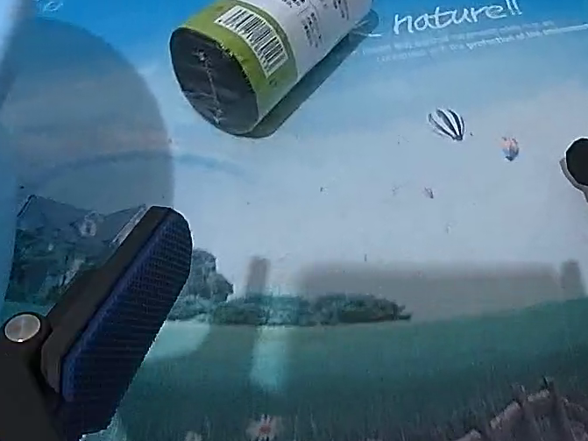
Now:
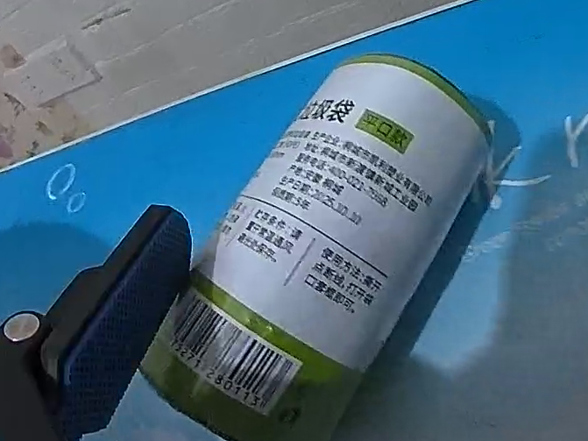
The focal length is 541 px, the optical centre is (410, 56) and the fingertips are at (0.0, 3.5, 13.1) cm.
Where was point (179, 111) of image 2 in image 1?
out of view
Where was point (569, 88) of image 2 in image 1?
[400, 2]
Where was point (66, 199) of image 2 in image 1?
[43, 3]
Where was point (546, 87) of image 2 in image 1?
out of view
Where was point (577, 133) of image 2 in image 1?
[400, 22]
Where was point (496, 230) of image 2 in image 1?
[354, 48]
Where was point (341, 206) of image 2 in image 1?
out of view
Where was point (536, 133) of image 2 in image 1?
[382, 16]
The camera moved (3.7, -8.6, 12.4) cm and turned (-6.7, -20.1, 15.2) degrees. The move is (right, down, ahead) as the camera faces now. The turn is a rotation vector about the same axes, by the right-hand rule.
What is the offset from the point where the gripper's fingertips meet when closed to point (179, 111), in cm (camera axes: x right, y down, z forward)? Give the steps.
Match in image 1: out of view, so can't triangulate
Estimated depth ≈ 21.7 cm
Right of the camera ≈ -10.0 cm
Down from the camera ≈ 2.4 cm
From the fingertips = (right, down, depth) - fingertips = (-10.0, 2.4, 21.7) - (0.0, 3.5, 13.1) = (-10.0, -1.1, 8.6) cm
Between the fingers? no
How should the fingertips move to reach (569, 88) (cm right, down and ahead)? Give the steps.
Match in image 1: (400, 2)
Lens distortion: small
Without the rotation = (400, 2) rotated by (6.7, 20.1, -15.2) degrees = (572, -89)
Shift in y = -89 - 88 = -177 px
Pixels from centre = -89 - 56 = -145 px
Depth = (focal length · move down - pixels from centre · move ahead) / shift = (541 · (-8.6) - (-145) · 12.4) / (-177) = (-4652.6 - (-1798)) / (-177) = -2854.6 / (-177) = 16.1 cm
Right of the camera ≈ 4.9 cm
Down from the camera ≈ 1.0 cm
From the fingertips = (right, down, depth) - fingertips = (4.9, 1.0, 16.1) - (0.0, 3.5, 13.1) = (4.9, -2.5, 3.0) cm
Between the fingers? no
